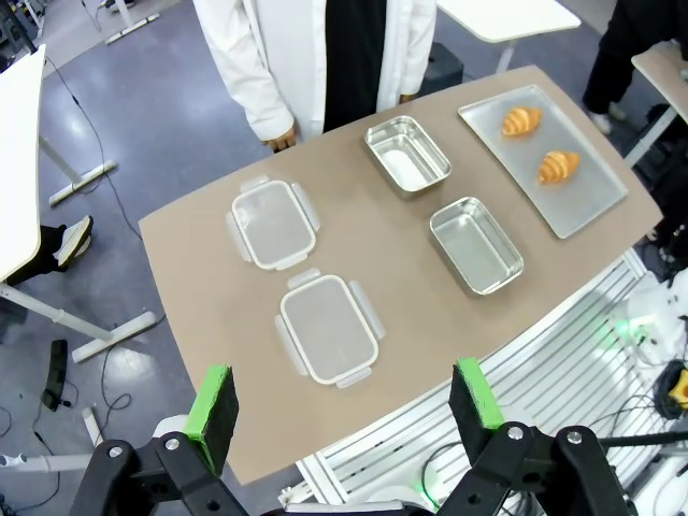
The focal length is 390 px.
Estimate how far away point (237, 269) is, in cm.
74.9
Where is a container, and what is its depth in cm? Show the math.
Position in the image: (414, 166)
Edge pixels: (380, 124), (430, 186)
Apparent span = √((430 - 380)² + (186 - 124)²) = 80 px
Actual span ≈ 17.9 cm
Depth = focal length · actual span / apparent span = 390 · 17.9 / 80 = 87.3 cm
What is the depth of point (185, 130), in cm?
201.7
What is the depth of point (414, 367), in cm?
67.9
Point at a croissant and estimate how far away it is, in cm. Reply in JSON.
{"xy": [521, 120], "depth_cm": 84.8}
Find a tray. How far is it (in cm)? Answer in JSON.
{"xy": [570, 204], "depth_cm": 80.8}
